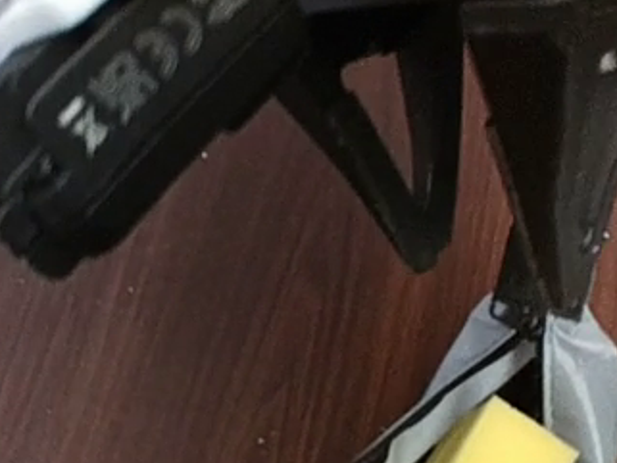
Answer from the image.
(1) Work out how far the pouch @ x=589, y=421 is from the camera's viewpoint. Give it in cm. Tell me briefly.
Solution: The estimated depth of the pouch @ x=589, y=421 from the camera is 18.3 centimeters.
